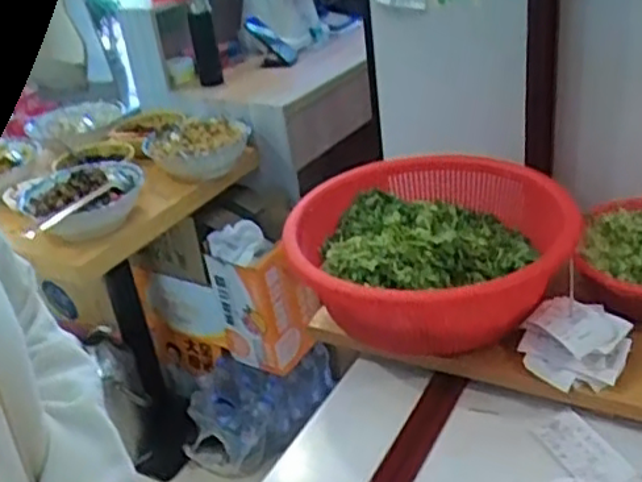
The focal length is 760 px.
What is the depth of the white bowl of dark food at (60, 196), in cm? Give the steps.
Opposite edges: (6, 205), (144, 174)
True span ≈ 25.8 cm
Apparent span = √((144 - 6)² + (205 - 174)²) = 141 px
Distance = focal length × true span / apparent span = 760 × 25.8 / 141 = 139.1 cm
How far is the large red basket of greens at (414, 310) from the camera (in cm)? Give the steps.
Opposite edges: (281, 239), (578, 239)
True span ≈ 33.1 cm
Apparent span = 578 - 281 = 297 px
Distance = focal length × true span / apparent span = 760 × 33.1 / 297 = 84.7 cm
